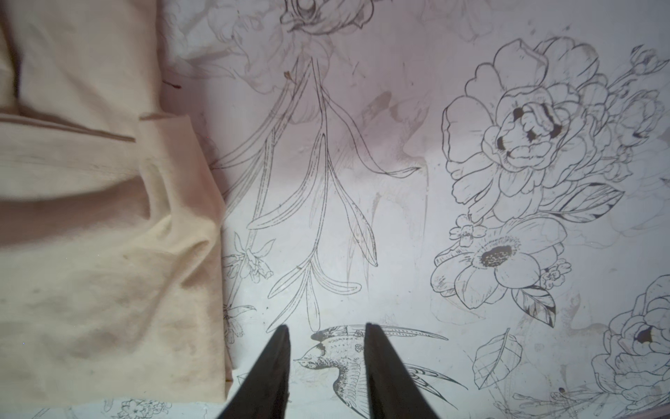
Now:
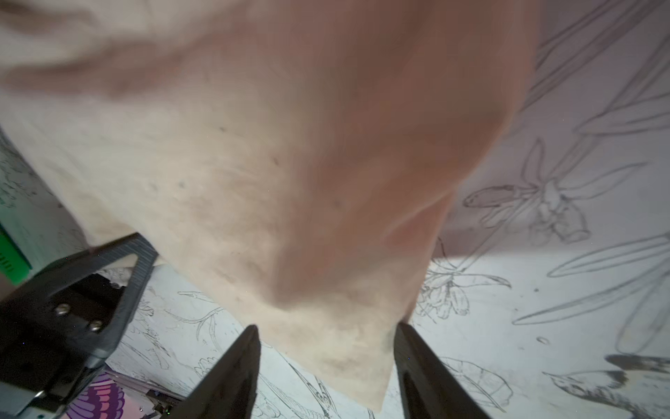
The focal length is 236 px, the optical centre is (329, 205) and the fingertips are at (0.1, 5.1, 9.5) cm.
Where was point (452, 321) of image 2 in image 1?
[237, 342]
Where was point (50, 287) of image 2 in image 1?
out of view
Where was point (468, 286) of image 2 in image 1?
[237, 315]
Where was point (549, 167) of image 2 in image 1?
[244, 244]
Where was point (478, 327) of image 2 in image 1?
[252, 341]
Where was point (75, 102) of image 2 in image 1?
out of view
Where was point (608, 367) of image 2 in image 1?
[315, 343]
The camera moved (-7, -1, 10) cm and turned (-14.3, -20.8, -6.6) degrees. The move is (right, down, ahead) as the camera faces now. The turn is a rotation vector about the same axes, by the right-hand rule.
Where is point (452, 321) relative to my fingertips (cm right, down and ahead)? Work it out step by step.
In image 1: (237, 342)
Lens distortion: small
Corrected for the turn = (237, 342) rotated by (14.3, 20.8, 6.6) degrees = (322, 260)
Shift in x = 322 − 452 = -130 px
Pixels from centre = 322 − 329 = -7 px
Depth = (focal length × move right − pixels from centre × move ahead) / shift = (236 × (-7) − (-7) × 10) / (-130) = (-1652 − (-70)) / (-130) = -1582 / (-130) = 12.2 cm
Right of the camera ≈ 6.4 cm
Down from the camera ≈ 5.6 cm
Offset = (right, down, depth) − fingertips = (6.4, 5.6, 12.2) − (0.1, 5.1, 9.5) = (6.3, 0.5, 2.7) cm
Between the fingers? no
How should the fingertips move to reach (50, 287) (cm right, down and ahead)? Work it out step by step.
In image 1: out of view, so can't triangulate
Depth by eye ≈ 13.6 cm
Right of the camera ≈ -16.1 cm
Down from the camera ≈ 4.4 cm
Offset = (right, down, depth) − fingertips = (-16.1, 4.4, 13.6) − (0.1, 5.1, 9.5) = (-16.2, -0.7, 4.1) cm
Between the fingers? no
